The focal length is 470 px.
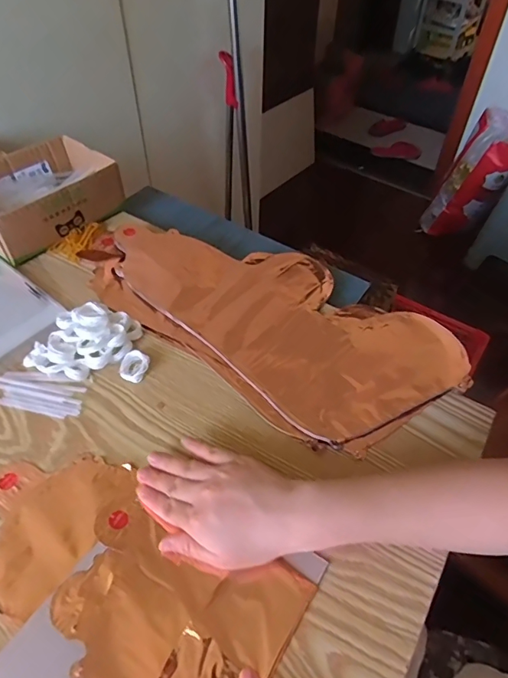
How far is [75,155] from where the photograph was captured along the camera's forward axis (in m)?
0.686

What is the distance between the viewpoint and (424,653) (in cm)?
47.3

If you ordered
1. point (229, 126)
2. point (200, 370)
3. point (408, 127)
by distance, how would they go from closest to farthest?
point (200, 370), point (229, 126), point (408, 127)

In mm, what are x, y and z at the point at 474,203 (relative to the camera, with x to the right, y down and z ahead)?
(904, -553, 1835)

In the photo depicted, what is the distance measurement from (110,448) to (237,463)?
5.08 inches

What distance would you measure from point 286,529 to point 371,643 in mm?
103

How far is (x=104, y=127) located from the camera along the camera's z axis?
0.941 metres

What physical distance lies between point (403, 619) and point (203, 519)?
169mm

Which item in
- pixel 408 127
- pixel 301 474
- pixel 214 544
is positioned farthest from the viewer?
pixel 408 127

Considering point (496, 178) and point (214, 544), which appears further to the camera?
point (496, 178)

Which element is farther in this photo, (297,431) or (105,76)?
(105,76)

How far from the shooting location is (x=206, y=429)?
45.5 cm

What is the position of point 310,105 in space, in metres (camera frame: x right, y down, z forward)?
(0.284, -1.157, 2.262)

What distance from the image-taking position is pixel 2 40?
0.809 meters

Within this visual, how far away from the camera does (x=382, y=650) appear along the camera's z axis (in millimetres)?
339

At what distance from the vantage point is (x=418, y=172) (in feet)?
7.721

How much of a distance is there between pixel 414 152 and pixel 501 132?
706 millimetres

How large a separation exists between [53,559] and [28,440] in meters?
0.117

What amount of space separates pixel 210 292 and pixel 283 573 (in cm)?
31.8

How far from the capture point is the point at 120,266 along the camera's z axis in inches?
23.21

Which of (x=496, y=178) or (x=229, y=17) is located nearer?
(x=229, y=17)

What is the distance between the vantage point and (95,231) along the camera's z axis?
64.7 centimetres

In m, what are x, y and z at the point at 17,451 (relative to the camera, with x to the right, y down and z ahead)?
(-0.215, 0.102, 0.441)
